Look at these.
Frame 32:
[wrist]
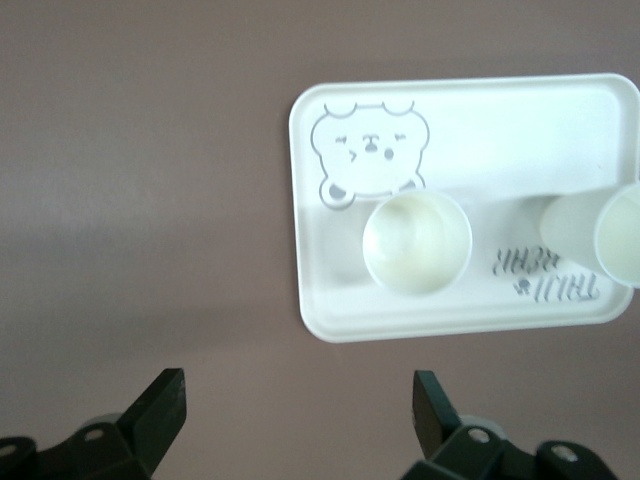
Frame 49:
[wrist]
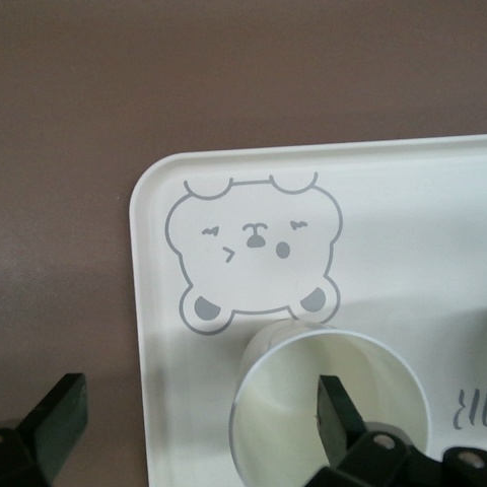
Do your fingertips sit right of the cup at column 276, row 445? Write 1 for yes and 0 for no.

0

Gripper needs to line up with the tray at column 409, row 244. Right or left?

right

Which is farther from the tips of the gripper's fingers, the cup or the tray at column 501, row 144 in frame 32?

tray

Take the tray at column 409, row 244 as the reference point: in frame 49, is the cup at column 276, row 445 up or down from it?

down

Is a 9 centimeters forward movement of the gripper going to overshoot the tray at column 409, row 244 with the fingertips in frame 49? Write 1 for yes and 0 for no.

1

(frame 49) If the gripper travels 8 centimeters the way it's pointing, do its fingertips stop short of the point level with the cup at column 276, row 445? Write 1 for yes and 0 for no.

0

